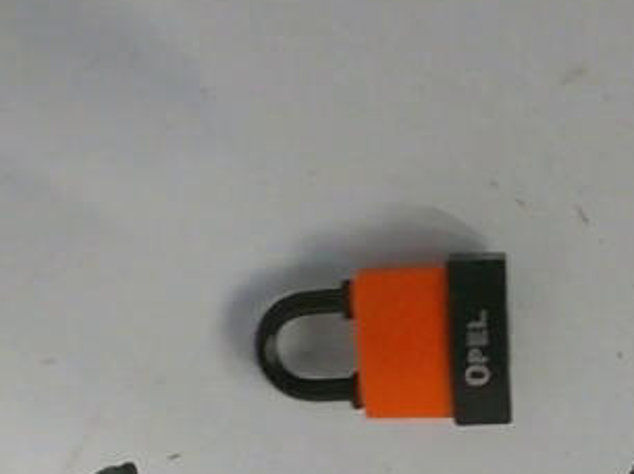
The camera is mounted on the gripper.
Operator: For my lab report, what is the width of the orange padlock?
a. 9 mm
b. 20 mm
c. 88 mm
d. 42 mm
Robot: d.
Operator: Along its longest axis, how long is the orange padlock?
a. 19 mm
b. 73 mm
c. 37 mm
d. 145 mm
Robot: b.
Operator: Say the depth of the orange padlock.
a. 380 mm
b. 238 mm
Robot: b.
